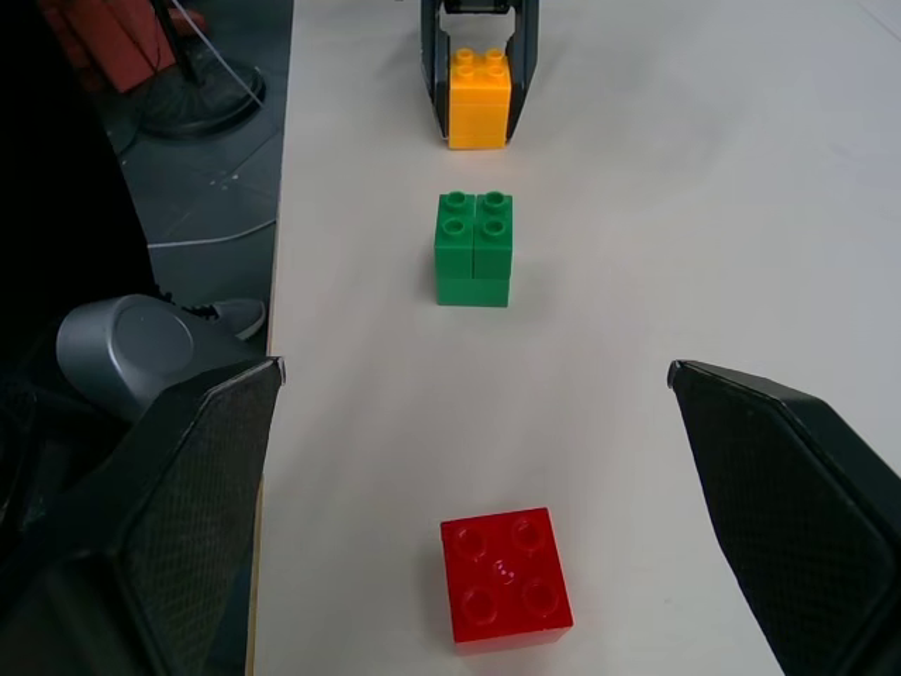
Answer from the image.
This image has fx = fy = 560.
<question>Give your best guess for how wide the red cube is. Roughly is fine. Spell it out.</question>
<answer>three centimetres</answer>
<question>Camera distance of the red cube? Roughly is fine. Spell it out.</question>
<answer>fourteen centimetres</answer>
